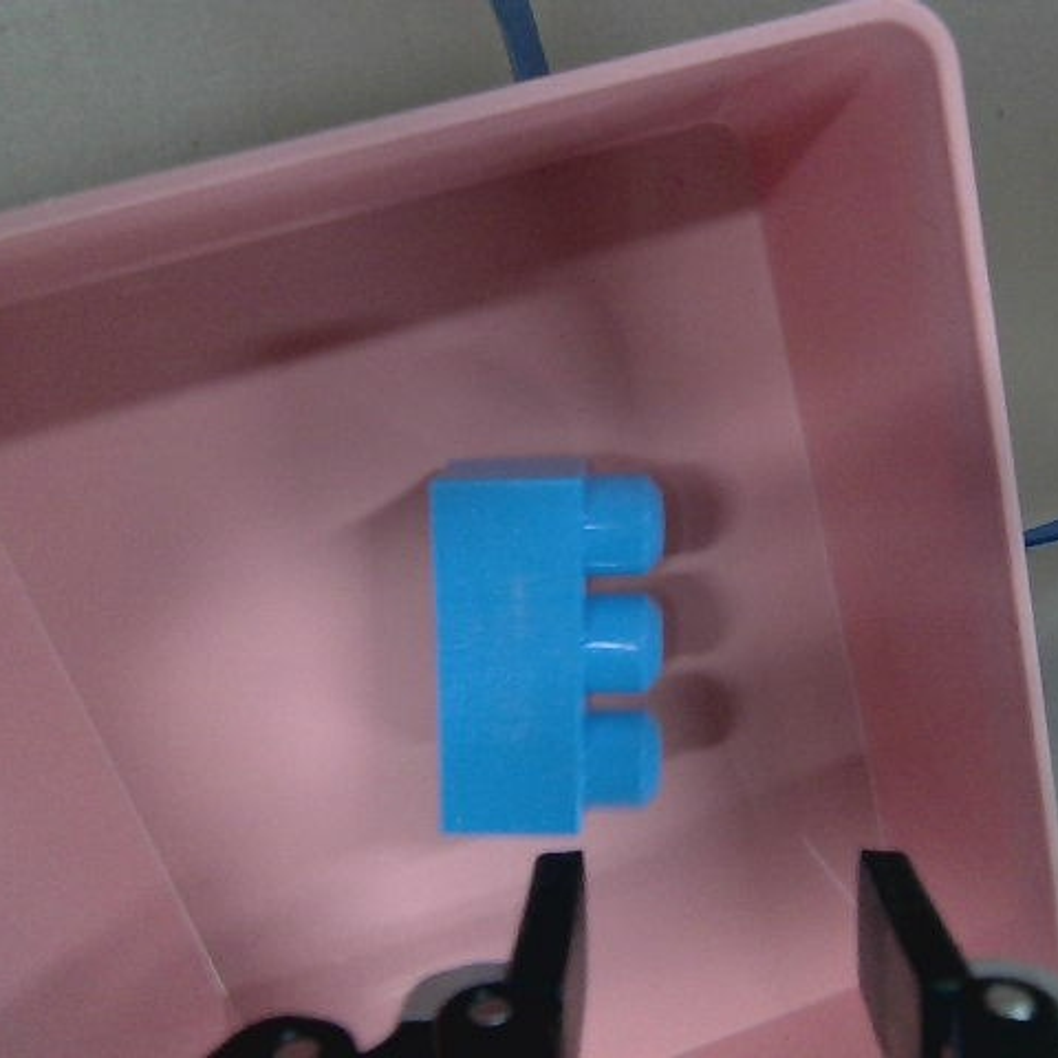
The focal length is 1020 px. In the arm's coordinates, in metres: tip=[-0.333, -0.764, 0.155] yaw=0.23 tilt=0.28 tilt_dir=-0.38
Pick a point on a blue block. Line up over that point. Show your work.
Blue block: pixel (532, 644)
Going straight down, the gripper lands at: (599, 636)
Error right in the image ≈ -0.018 m
Error up in the image ≈ -0.001 m
Image right, in the arm's axes = (cos(yaw), sin(yaw)) = (cos(0.23), sin(0.23)) = (0.974, 0.228)
Image up, in the arm's axes = (-sin(yaw), cos(yaw)) = (-0.228, 0.974)
Move = error right × image right + error up × image up = -0.018 × (0.974, 0.228) + (-0.001) × (-0.228, 0.974) = (-0.017, -0.005) m
New position = tip + move = (-0.333, -0.764) + (-0.017, -0.005) = (-0.350, -0.769) m
Distance to move = √((-0.017)² + (-0.005)²) = 0.018 m
Lined up to begin with (within 0.02 m)? 0.018 < 0.02, so yes
